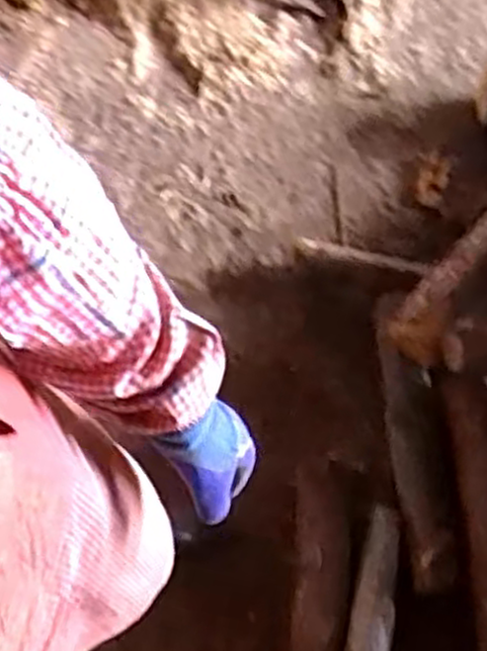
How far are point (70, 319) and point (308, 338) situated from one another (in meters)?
1.083

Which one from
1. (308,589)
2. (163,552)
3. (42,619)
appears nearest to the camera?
(42,619)

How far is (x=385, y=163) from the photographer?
5.266ft

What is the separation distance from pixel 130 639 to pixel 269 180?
92.2 centimetres

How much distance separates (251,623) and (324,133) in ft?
3.227

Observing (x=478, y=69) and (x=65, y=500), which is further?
(x=478, y=69)

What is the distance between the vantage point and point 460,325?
1234 mm

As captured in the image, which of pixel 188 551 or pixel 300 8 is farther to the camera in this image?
pixel 300 8

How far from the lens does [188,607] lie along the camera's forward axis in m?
1.250

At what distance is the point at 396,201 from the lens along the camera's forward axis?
157.7 centimetres

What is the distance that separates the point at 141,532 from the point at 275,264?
83.9cm

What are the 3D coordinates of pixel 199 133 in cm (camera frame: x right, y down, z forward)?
(-9.1, -38.4, 165.3)

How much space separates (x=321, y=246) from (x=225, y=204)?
0.236 m

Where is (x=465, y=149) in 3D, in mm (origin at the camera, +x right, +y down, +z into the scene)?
(447, -345, 1632)

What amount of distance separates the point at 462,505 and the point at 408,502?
93mm

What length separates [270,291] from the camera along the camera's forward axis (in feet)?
4.886

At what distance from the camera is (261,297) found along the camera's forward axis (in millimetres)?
1492

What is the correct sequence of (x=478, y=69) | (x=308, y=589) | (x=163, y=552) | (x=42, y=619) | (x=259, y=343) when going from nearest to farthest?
(x=42, y=619), (x=163, y=552), (x=308, y=589), (x=259, y=343), (x=478, y=69)

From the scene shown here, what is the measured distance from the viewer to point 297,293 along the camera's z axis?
4.849ft

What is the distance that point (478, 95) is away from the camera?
1.612 metres

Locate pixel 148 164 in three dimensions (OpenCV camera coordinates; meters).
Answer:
(-0.193, -0.318, 1.632)

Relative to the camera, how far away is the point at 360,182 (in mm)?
1598

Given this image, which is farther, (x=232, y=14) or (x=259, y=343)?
(x=232, y=14)
